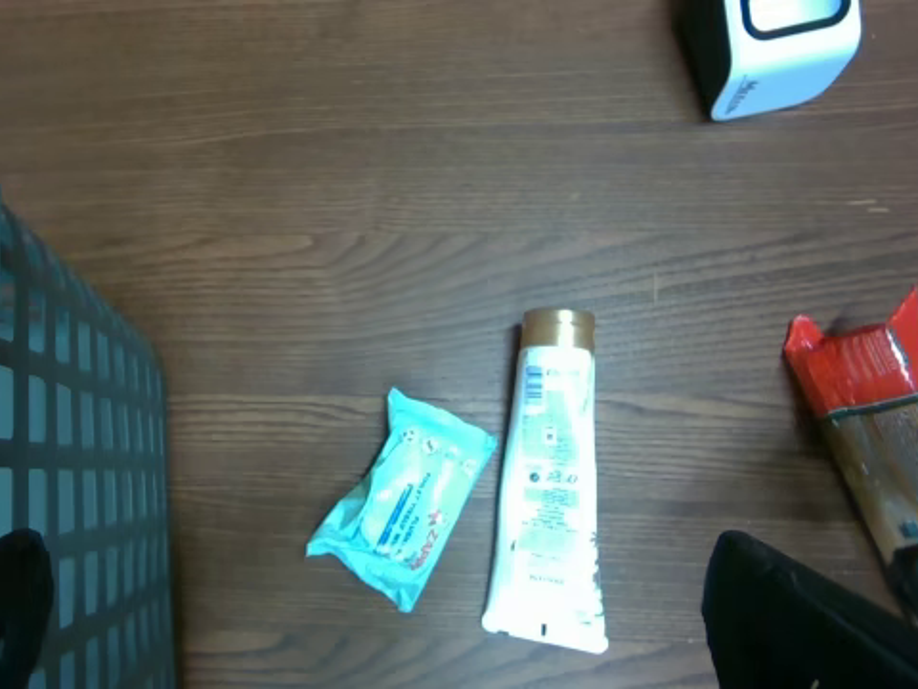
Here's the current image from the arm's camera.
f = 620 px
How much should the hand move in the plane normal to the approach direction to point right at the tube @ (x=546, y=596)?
111 millimeters to the right, then 236 millimeters down.

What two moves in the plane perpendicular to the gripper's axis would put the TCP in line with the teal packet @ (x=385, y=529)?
11 millimeters to the right, then 209 millimeters down.

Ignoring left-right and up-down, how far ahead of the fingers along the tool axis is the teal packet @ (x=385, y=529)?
Approx. 236 millimeters.

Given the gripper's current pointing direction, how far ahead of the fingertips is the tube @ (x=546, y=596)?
Approx. 206 millimeters.

